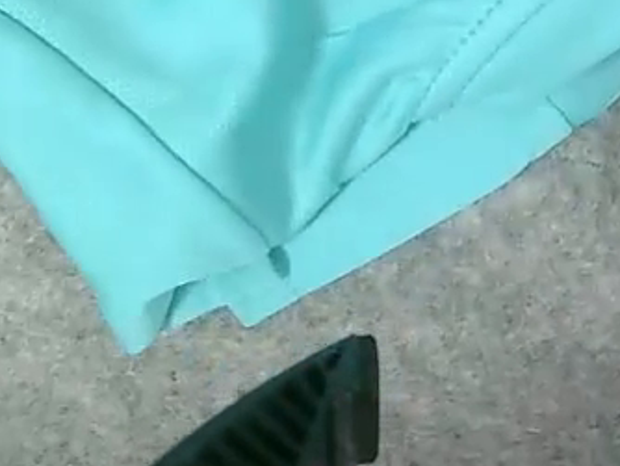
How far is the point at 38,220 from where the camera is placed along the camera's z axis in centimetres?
23.3

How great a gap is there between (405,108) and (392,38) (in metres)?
0.02

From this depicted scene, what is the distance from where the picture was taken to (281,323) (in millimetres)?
241

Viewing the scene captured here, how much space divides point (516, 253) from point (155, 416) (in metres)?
0.12

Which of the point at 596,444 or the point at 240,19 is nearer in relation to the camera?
the point at 240,19

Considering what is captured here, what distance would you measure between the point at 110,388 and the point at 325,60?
0.11m

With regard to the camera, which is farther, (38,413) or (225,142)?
(38,413)

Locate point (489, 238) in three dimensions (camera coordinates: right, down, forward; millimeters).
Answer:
(49, 2, 227)

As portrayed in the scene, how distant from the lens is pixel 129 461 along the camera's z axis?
257 millimetres

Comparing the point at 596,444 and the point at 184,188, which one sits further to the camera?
the point at 596,444

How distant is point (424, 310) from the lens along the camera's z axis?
237 millimetres

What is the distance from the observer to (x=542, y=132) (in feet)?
0.69

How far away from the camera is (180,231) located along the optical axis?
8.62 inches

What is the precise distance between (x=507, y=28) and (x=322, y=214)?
0.07 meters

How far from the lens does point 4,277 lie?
9.42 inches

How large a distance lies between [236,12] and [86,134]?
0.155ft

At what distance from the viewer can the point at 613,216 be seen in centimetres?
22.1

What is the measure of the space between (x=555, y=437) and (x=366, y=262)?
8.2cm

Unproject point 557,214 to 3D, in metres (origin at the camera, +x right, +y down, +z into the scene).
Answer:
(0.067, -0.005, 0.222)

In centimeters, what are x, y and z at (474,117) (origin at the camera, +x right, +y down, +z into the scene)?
(4.2, -3.0, 21.1)

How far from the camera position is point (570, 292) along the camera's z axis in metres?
0.23
